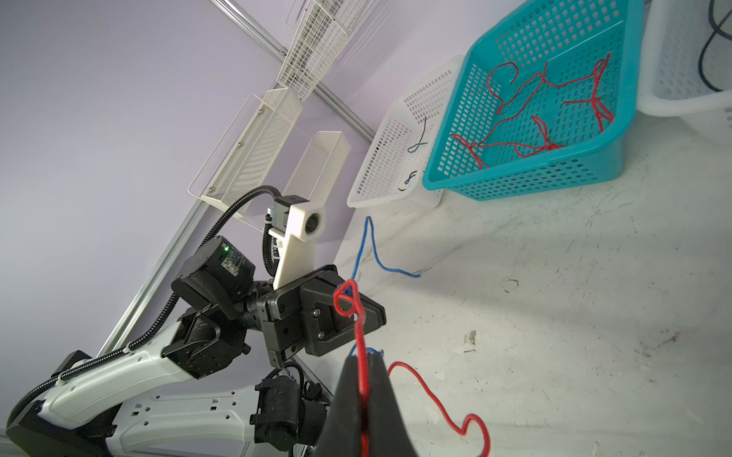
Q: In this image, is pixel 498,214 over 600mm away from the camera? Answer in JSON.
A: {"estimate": false}
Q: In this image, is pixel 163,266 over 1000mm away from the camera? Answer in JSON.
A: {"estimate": false}
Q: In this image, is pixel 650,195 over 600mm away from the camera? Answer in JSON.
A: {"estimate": false}
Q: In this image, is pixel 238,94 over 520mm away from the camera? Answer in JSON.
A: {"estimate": true}
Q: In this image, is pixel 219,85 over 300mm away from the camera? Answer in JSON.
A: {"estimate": true}
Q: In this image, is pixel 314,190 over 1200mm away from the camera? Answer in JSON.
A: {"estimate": false}
